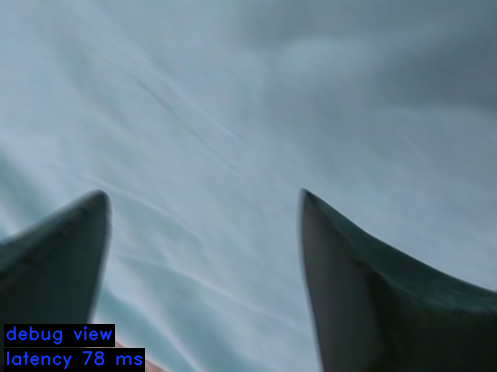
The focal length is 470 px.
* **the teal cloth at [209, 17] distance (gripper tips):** 75 mm
